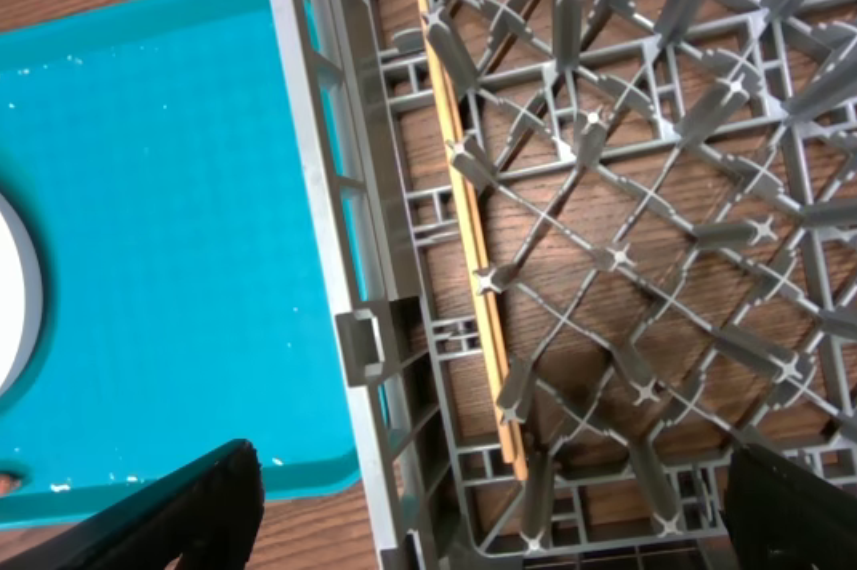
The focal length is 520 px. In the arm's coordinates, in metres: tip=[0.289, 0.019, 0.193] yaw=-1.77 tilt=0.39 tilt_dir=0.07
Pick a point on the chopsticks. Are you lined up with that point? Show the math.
Chopsticks: pixel (474, 263)
Going straight down, the gripper lands at: (532, 322)
Gap right in the picture ≈ -0.030 m
Gap up in the picture ≈ 0.034 m
Picture right, in the arm's axes = (cos(yaw), sin(yaw)) = (cos(-1.77), sin(-1.77)) = (-0.198, -0.980)
Picture up, in the arm's axes = (-sin(yaw), cos(yaw)) = (0.980, -0.198)
Move = gap right × picture right + gap up × picture up = -0.030 × (-0.198, -0.980) + 0.034 × (0.980, -0.198) = (0.039, 0.023) m
Goal = tip + move = (0.289, 0.019) + (0.039, 0.023) = (0.328, 0.042) m
Distance to move = √(0.039² + 0.023²) = 0.045 m
Lined up (within 0.02 m)? 0.045 ≥ 0.02, so no
